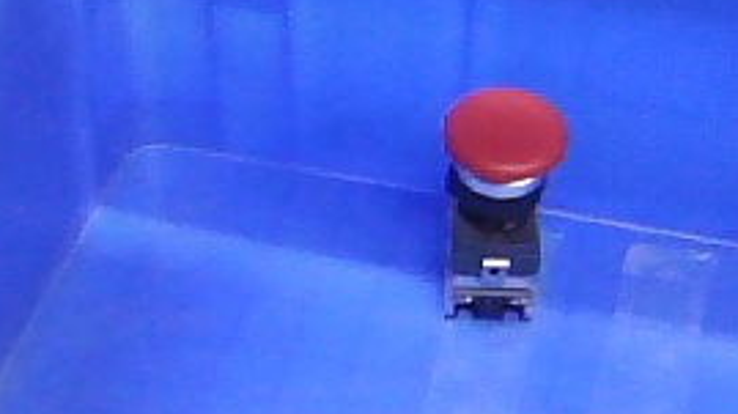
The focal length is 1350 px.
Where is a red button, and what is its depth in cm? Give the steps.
Position in the image: (506, 132)
Edge pixels: (445, 135), (566, 135)
Size in the image = 566 - 445 = 121 px
Real size: about 3.7 cm
Distance = focal length * real size / size in the image = 1350 * 3.7 / 121 = 41.3 cm
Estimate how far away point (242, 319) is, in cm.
46.9
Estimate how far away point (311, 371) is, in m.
0.45
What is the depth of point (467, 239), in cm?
44.3
